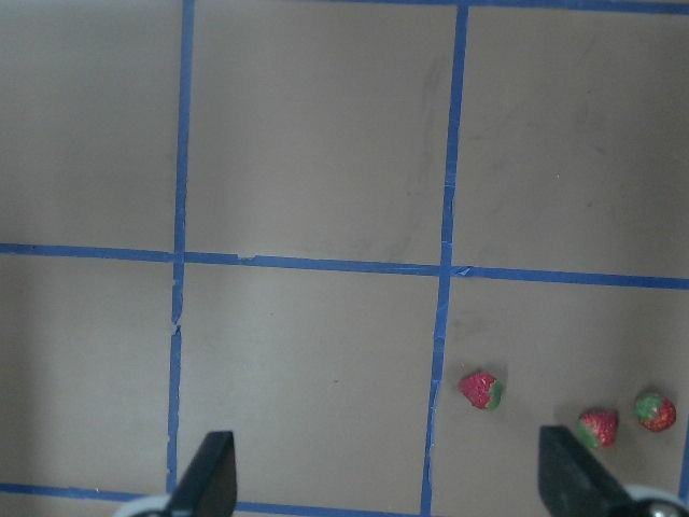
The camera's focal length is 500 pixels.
Give the lateral move that would center the gripper on the strawberry at (657,414).
0.252 metres to the right
How much more forward travel do the fingers need to be level with the strawberry at (657,414)?
0.260 metres
